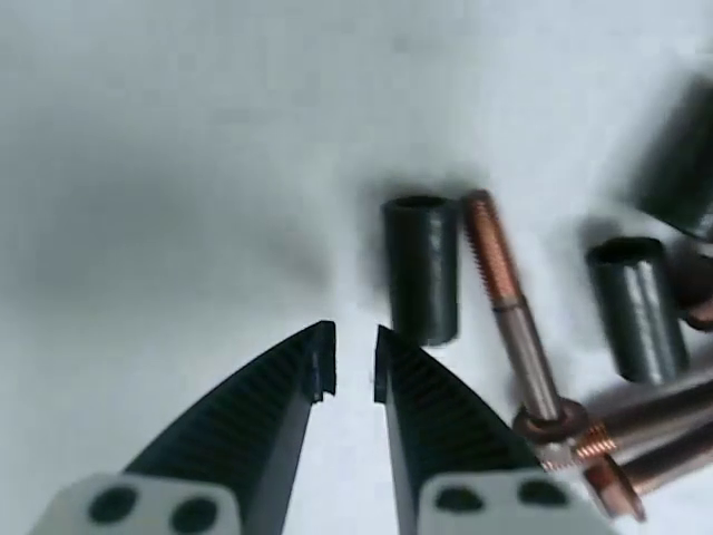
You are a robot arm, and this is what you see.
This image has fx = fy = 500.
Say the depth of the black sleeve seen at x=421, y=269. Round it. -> About 5 inches.
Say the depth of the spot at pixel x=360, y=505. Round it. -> About 6 inches.
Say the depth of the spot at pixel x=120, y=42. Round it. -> About 5 inches.
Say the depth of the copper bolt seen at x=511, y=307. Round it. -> About 5 inches.
